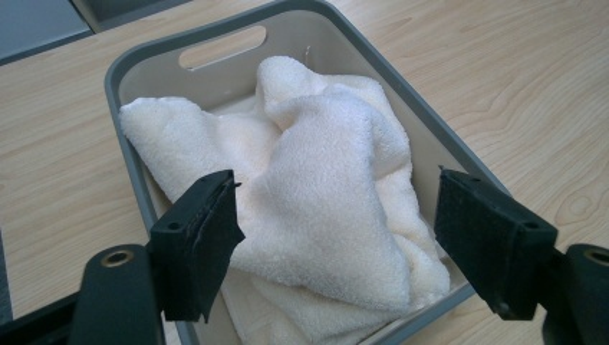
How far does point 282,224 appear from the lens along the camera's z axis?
6.66 inches

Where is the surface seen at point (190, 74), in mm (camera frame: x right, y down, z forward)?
(-103, -89, 281)

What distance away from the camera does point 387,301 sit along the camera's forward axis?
149 millimetres

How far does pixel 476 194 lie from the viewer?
82mm

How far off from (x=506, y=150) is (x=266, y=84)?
0.791 feet

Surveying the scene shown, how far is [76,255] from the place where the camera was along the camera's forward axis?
0.834ft

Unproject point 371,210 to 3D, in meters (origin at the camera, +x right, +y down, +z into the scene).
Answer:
(0.033, 0.019, 0.155)

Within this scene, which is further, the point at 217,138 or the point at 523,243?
the point at 217,138

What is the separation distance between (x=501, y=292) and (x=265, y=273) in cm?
12.0

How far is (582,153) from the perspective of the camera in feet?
0.994

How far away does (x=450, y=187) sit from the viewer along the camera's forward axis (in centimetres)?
9.3

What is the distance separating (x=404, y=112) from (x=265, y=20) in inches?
5.92

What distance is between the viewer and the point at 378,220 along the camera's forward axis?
0.155 metres

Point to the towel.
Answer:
(323, 209)

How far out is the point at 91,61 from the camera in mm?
364

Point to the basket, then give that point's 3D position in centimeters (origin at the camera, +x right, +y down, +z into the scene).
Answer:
[223, 48], at (-9.8, -15.0, 37.5)

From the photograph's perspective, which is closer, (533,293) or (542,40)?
(533,293)

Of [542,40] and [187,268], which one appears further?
[542,40]

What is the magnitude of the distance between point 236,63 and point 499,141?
27.0cm
